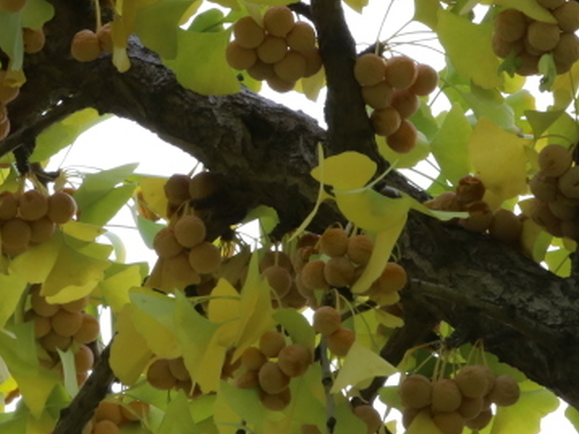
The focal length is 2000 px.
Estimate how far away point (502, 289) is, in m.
1.290
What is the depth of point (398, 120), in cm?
133.6
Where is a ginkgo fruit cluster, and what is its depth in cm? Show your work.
Location: (456, 397)
Edge pixels: (398, 404), (519, 392)
Apparent span = sqrt((519 - 398)**2 + (404 - 392)**2) = 122 px
True span ~ 7.9 cm
Distance = focal length * true span / apparent span = 2000 * 7.9 / 122 = 129.5 cm
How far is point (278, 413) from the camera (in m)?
1.277
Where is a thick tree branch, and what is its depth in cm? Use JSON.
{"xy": [469, 287], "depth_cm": 129.4}
